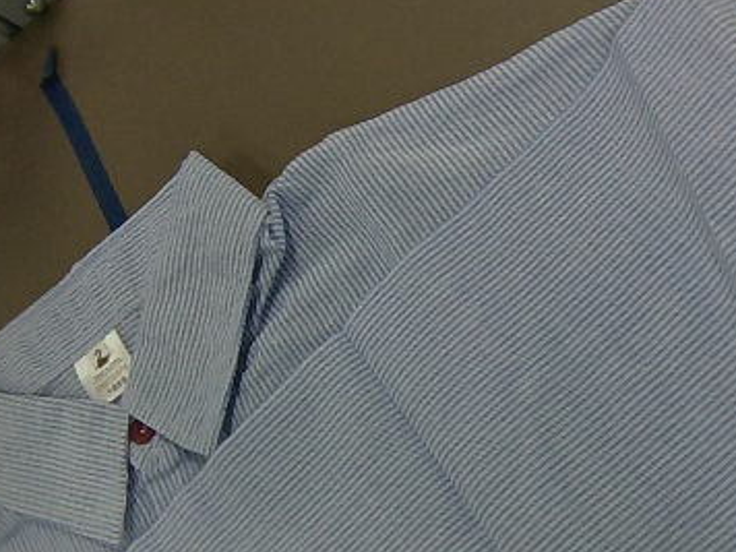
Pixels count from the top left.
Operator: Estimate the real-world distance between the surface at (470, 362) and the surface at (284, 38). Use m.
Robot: Approximately 0.160 m
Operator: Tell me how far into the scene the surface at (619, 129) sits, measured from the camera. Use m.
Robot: Approximately 0.330 m
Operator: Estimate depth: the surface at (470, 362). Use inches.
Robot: Approximately 13.1 in
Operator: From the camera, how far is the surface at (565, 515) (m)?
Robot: Approximately 0.305 m
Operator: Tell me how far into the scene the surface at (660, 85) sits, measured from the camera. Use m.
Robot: Approximately 0.320 m
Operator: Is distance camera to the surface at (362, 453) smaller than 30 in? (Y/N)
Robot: Y
